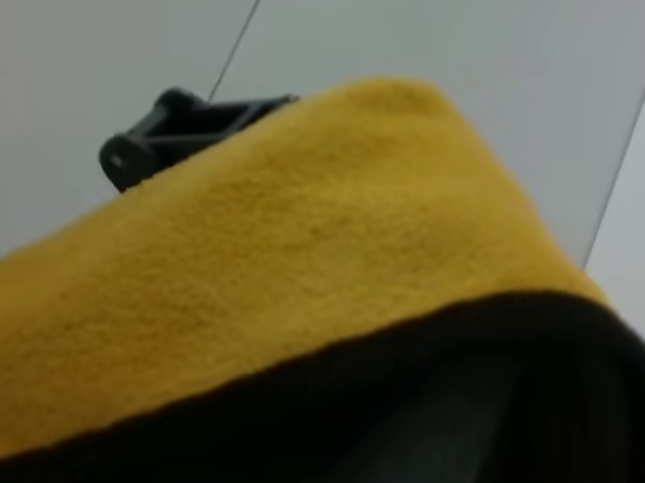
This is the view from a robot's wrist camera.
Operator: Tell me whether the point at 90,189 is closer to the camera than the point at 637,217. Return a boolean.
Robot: true
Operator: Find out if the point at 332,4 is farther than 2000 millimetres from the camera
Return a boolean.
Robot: false
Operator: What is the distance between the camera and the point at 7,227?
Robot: around 703 millimetres
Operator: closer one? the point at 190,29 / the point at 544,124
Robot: the point at 190,29
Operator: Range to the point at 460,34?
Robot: around 890 millimetres
